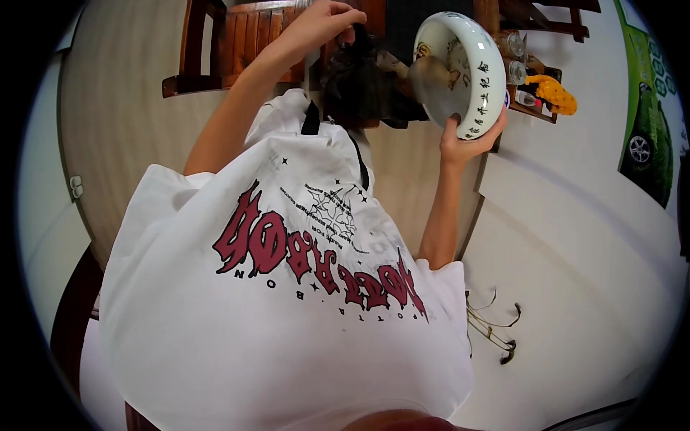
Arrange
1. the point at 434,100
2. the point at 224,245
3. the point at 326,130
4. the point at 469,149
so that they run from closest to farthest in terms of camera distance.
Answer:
the point at 224,245
the point at 469,149
the point at 434,100
the point at 326,130

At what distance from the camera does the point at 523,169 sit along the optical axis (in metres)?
1.557

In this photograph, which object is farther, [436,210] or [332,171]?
[436,210]

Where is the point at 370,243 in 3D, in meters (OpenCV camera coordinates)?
(0.022, 0.065, 0.384)

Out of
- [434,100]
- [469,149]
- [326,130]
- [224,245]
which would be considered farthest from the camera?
[326,130]

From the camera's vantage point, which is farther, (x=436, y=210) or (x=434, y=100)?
(x=436, y=210)

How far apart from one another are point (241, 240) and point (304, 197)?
0.128m

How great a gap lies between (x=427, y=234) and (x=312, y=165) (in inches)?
10.93

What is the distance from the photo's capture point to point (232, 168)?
184 mm

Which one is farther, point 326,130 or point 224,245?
point 326,130

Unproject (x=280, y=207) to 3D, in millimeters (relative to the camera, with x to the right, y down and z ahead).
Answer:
(-87, 1, 239)

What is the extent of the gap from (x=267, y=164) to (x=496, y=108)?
0.306m

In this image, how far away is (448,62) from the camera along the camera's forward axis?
1.114 feet

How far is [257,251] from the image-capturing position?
17.4 centimetres

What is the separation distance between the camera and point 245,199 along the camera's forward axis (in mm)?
201

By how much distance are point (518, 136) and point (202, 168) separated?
2.331 m

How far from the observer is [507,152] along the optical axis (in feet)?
5.839

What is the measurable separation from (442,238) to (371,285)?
210mm

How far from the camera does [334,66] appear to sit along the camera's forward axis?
42.9cm

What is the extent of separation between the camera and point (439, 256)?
0.423 m

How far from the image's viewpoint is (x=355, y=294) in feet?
0.812

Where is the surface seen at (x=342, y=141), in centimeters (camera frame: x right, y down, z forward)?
(-3.0, -12.4, 41.4)

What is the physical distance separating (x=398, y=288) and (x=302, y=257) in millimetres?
139
